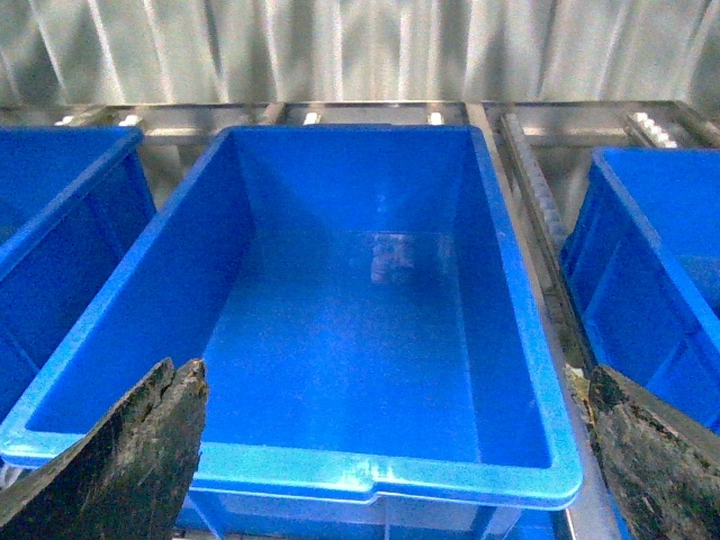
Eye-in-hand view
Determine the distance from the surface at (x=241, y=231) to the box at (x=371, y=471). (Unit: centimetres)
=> That's roughly 50.7 centimetres.
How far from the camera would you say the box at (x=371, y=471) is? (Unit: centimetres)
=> Somewhere near 24.0 centimetres.
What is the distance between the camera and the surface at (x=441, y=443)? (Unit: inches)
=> Roughly 17.3 inches.
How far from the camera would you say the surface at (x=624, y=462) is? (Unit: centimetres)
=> 8.5 centimetres, roughly.
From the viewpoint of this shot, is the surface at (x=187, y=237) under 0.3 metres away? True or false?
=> false
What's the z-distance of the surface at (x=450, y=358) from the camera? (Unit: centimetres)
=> The camera is 52.7 centimetres from the surface at (x=450, y=358).
